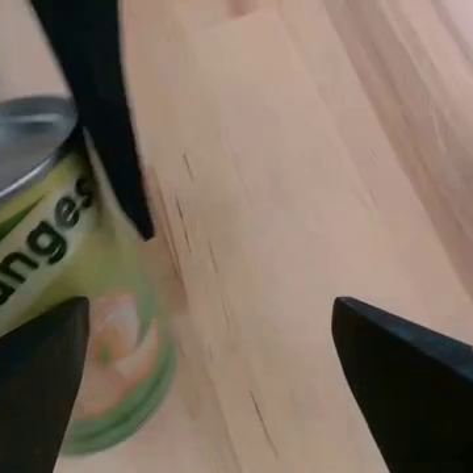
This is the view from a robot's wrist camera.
left-right and up-down from the tool axis to the leaning can @ (8, 276) = left by 4.8 centimetres and up by 1.4 centimetres
the leaning can @ (8, 276) depth estimate = 9.7 centimetres
